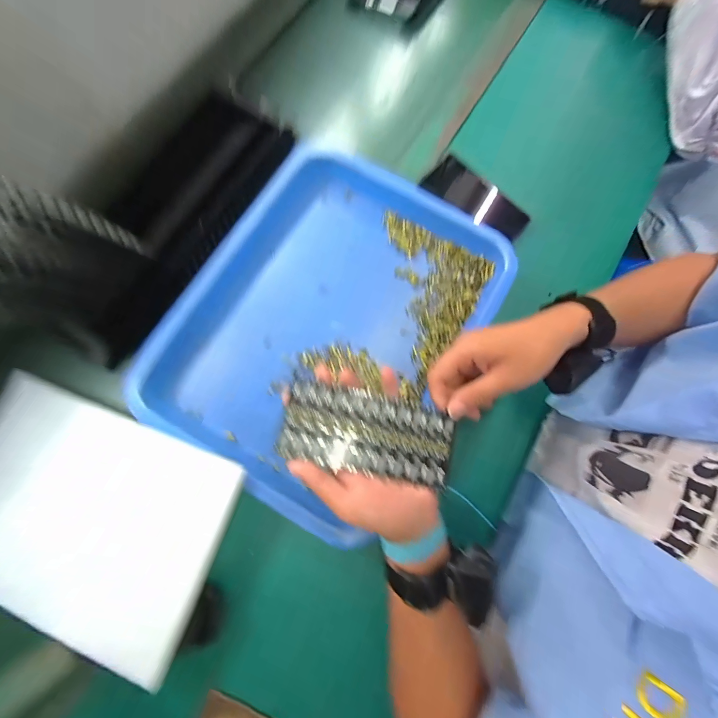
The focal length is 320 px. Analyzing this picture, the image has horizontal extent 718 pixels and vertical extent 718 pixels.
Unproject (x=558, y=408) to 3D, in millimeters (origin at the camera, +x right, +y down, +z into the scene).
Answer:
(229, 57, 368)

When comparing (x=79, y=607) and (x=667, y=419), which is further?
(x=79, y=607)

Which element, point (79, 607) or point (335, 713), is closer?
point (79, 607)

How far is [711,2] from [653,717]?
0.822 m

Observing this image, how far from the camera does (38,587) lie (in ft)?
1.074

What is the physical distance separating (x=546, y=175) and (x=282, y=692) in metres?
0.919

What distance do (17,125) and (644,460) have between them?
2.361 feet

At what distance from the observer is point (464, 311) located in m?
0.434

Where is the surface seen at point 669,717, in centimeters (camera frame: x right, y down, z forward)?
(16.4, 18.9, 16.9)

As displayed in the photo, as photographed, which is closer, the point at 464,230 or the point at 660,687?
the point at 660,687

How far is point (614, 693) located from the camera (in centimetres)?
19.1

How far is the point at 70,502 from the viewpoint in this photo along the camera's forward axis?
0.382 m

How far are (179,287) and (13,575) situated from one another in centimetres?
35.9

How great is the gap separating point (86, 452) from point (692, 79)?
100.0 centimetres

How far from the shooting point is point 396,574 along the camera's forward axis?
0.979ft

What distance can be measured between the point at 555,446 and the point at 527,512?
0.081 m

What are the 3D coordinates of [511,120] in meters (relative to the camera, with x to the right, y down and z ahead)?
(0.270, -0.423, 0.570)

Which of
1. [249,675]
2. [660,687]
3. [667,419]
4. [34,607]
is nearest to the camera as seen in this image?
[660,687]

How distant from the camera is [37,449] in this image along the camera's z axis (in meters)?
0.390

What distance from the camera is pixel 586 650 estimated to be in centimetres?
21.7

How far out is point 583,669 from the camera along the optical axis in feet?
0.695

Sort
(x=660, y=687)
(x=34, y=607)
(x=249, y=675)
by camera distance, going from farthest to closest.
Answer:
(x=249, y=675)
(x=34, y=607)
(x=660, y=687)

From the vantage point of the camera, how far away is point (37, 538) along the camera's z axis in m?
0.349
